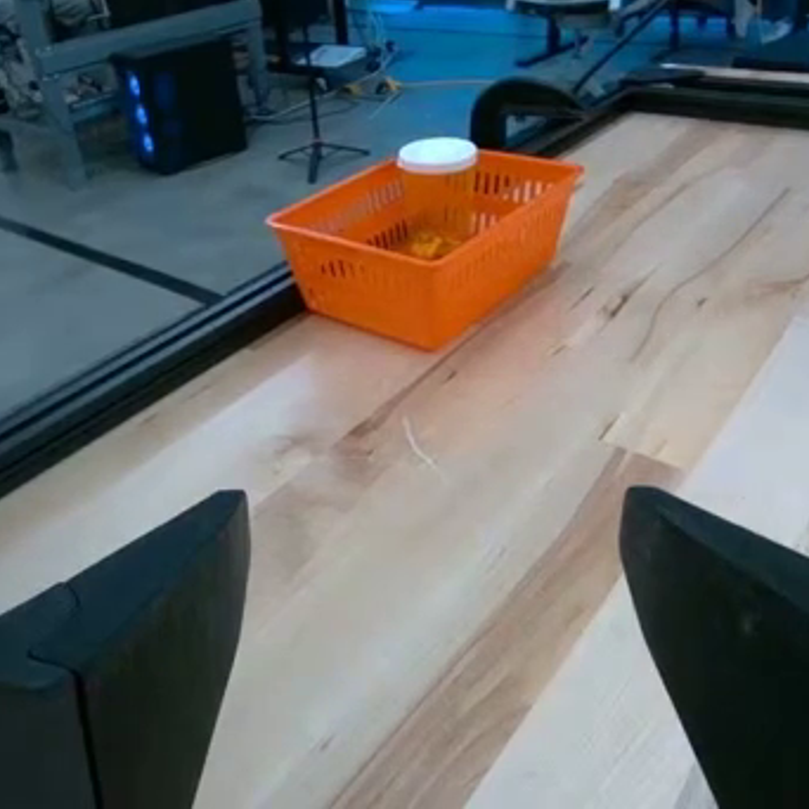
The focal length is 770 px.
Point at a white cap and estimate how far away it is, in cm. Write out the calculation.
Pixel: (438, 157)
Edge pixels: (398, 156), (476, 156)
Size in pixels = 476 - 398 = 78 px
True size ~ 4.4 cm
Distance from the camera = focal length * true size / size in pixels = 770 * 4.4 / 78 = 43.4 cm
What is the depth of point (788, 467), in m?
0.30
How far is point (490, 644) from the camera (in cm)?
24.3
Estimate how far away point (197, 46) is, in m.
3.09
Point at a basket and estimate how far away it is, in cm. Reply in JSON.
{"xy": [410, 299], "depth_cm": 37.3}
